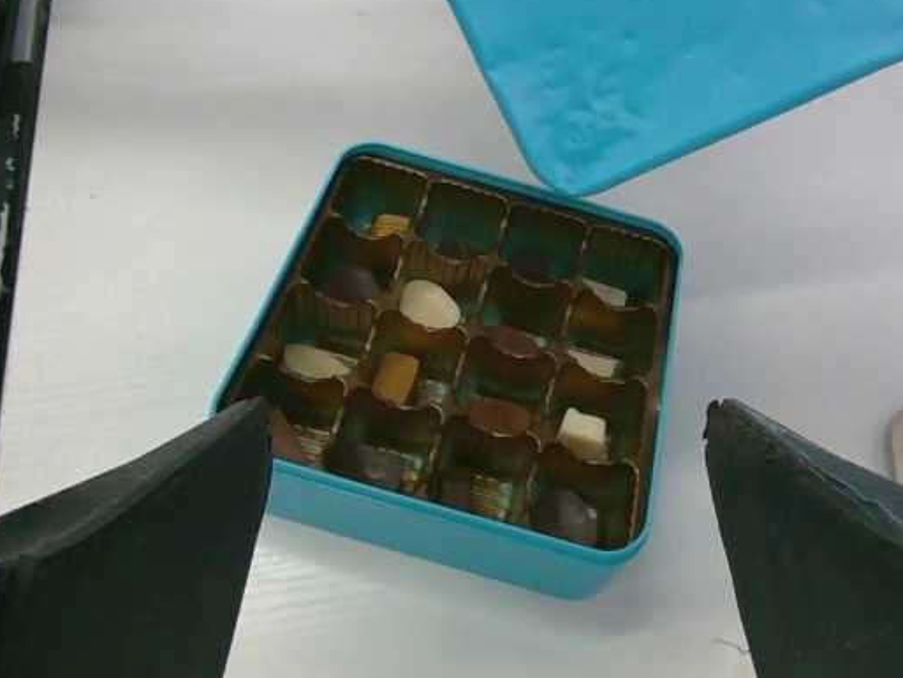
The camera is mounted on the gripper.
<question>Is the lid nearer to the camera than the box seen at [474, 476], or the other way round?</question>
<answer>the lid</answer>
<question>Exceeds 10 cm in width: the box seen at [474, 476]?</question>
<answer>yes</answer>
<question>Need depth of the chocolate seen at [562, 518] from the camera.</question>
<answer>32.7 cm</answer>
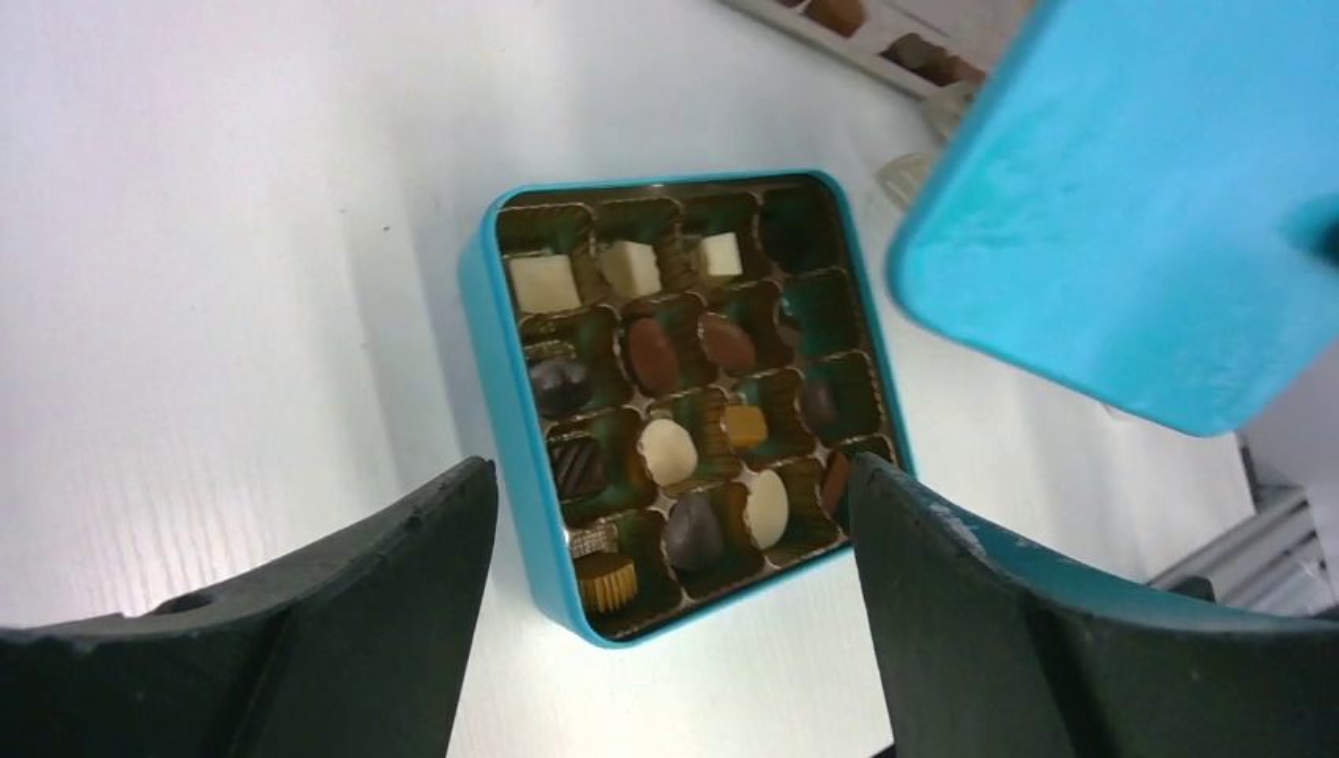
<question>Is the lid nearer to the camera than the chocolate seen at [695, 540], or the other way round?</question>
<answer>the lid</answer>
<question>Exceeds 6 cm in width: the chocolate seen at [695, 540]?</question>
<answer>no</answer>
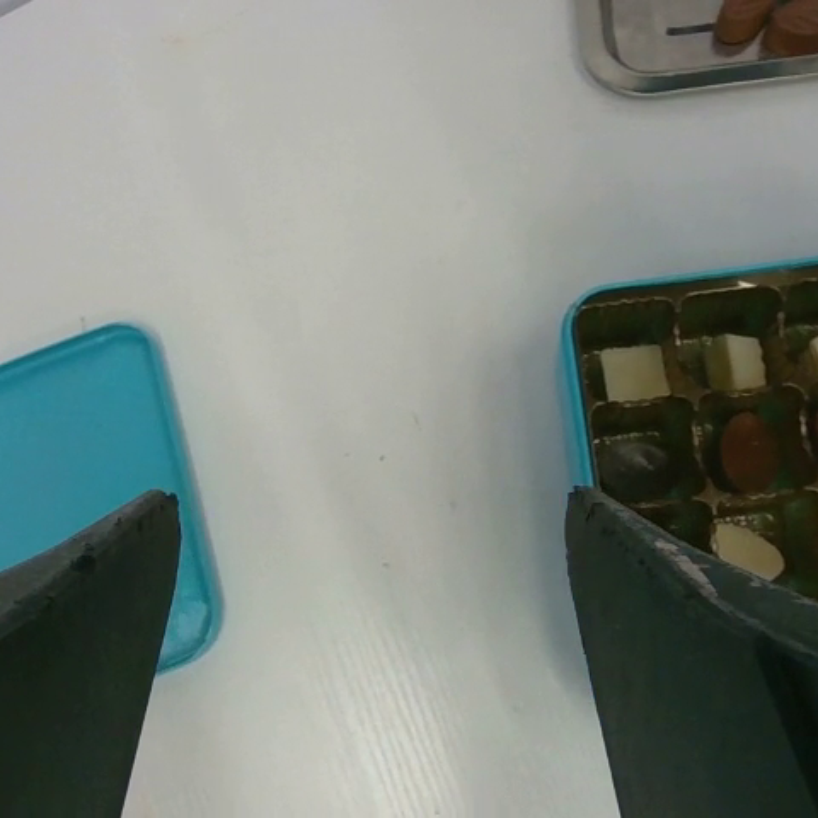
<question>Is the teal lid nearer to the camera than the chocolate seen at [747, 438], or the other way round?</question>
<answer>the chocolate</answer>
